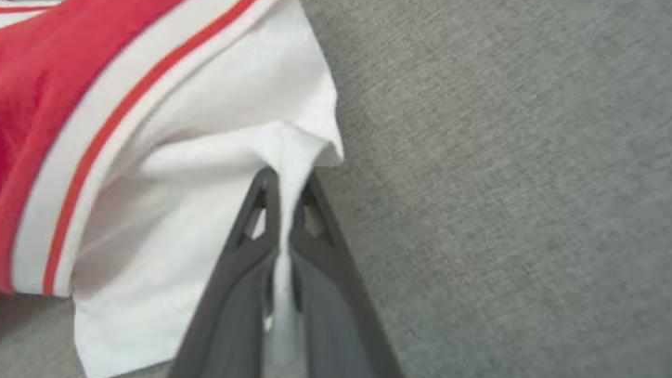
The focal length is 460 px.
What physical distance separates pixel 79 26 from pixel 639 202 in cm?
15.2

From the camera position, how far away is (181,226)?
0.137 meters

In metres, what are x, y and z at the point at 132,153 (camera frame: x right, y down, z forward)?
(-0.057, -0.009, 0.121)

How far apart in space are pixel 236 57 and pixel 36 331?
0.140 meters

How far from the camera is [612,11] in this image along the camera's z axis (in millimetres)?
124

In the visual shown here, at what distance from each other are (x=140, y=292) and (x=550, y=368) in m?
0.116

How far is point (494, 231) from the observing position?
0.123 metres

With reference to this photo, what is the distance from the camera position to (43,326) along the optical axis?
0.171 m

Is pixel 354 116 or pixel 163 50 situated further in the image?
pixel 354 116

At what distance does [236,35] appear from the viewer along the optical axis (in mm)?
119

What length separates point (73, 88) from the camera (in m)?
0.115

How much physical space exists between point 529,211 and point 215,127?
84 mm

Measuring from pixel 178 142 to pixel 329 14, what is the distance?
0.238 ft

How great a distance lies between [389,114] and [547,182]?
45mm

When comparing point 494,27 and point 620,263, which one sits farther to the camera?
point 494,27

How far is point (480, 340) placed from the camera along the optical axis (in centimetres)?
11.9

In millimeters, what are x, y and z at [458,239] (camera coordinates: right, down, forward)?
(31, 13, 125)

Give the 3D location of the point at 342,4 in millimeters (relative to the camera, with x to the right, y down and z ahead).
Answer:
(3, -65, 157)

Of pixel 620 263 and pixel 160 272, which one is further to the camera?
pixel 160 272

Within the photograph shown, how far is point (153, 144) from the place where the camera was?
0.123 metres

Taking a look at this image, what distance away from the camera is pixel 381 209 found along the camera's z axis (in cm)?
13.3
